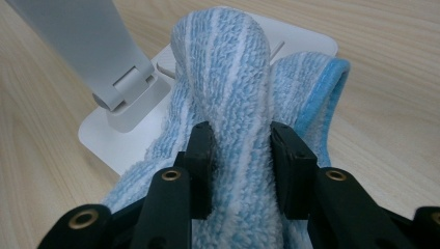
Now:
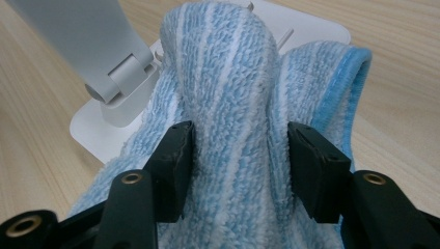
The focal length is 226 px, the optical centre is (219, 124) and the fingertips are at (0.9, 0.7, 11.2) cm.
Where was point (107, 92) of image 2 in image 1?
[112, 101]
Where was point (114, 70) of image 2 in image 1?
[119, 80]
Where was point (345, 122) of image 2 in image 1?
[322, 127]
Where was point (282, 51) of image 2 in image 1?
[272, 61]
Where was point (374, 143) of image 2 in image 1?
[358, 146]
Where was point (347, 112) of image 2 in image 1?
[325, 118]
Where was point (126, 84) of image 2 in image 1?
[129, 93]
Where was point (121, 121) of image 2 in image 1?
[125, 127]
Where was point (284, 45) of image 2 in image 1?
[276, 55]
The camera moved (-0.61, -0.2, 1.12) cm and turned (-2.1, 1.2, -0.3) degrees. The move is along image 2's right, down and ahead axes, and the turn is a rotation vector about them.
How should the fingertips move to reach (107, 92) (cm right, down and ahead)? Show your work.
Match in image 1: (112, 101)
Lens distortion: small
With the camera's turn undone = (112, 101) rotated by (2.1, -1.2, 0.3) degrees = (106, 92)
Shift in x = 106 − 107 = -1 px, too small to triangulate
Estimated depth ≈ 12.3 cm
Right of the camera = (x − centre x) × depth ÷ focal length = (107 − 219) × 12.3 ÷ 226 = -6.1 cm
Down from the camera = (y − centre y) × depth ÷ focal length = (92 − 124) × 12.3 ÷ 226 = -1.7 cm
From the fingertips = (right, down, depth) − fingertips = (-6.1, -1.7, 12.3) − (0.9, 0.7, 11.2) = (-7.0, -2.4, 1.1) cm
Is that point where the fingertips would close? no
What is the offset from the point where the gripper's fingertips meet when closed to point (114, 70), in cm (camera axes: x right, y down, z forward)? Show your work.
Match in image 1: (119, 80)
Lens distortion: small
With the camera's turn undone = (119, 80) rotated by (2.1, -1.2, 0.3) degrees = (113, 70)
Shift in x = 113 − 114 = -1 px, too small to triangulate
Estimated depth ≈ 12.0 cm
Right of the camera = (x − centre x) × depth ÷ focal length = (114 − 219) × 12.0 ÷ 226 = -5.6 cm
Down from the camera = (y − centre y) × depth ÷ focal length = (70 − 124) × 12.0 ÷ 226 = -2.9 cm
From the fingertips = (right, down, depth) − fingertips = (-5.6, -2.9, 12.0) − (0.9, 0.7, 11.2) = (-6.5, -3.6, 0.8) cm
Is that point where the fingertips would close? no
